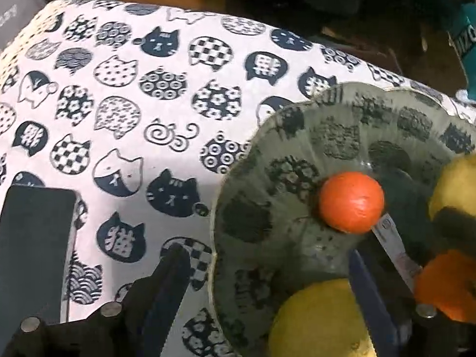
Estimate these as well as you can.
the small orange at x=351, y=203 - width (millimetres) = 45
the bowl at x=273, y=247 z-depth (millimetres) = 207
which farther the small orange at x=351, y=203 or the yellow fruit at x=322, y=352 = small orange
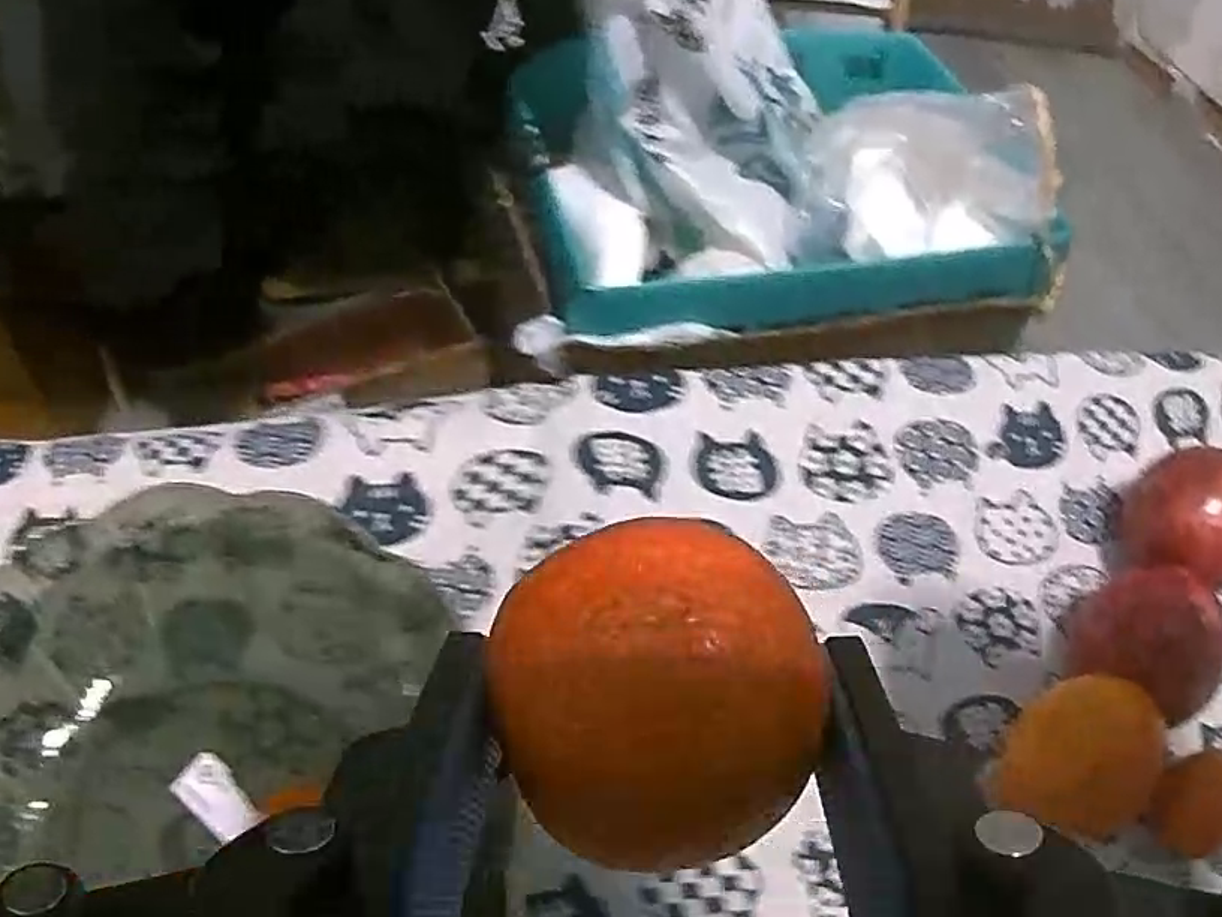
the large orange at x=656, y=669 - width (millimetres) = 38
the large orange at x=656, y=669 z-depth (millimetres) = 97
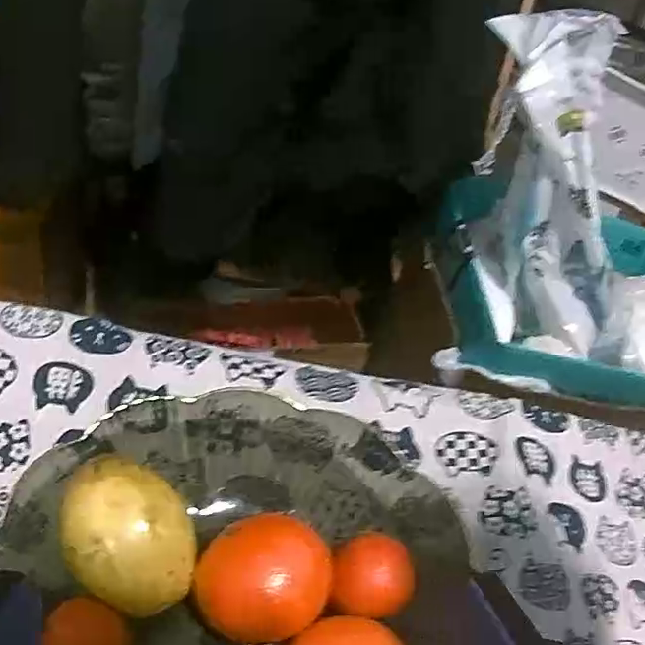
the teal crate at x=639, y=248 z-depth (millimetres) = 658
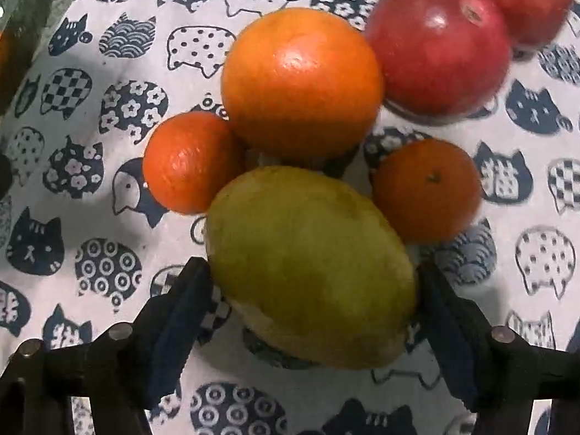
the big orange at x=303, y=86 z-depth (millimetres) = 113
